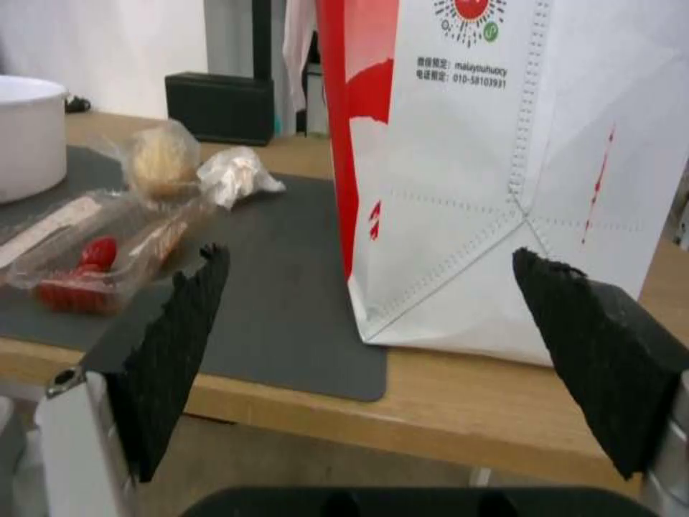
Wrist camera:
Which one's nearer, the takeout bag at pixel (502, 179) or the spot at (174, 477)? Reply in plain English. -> That would be the takeout bag at pixel (502, 179).
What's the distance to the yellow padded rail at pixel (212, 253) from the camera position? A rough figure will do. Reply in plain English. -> I can't find the yellow padded rail in this picture.
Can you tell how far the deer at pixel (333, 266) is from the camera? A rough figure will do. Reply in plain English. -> I can't spot any deer.
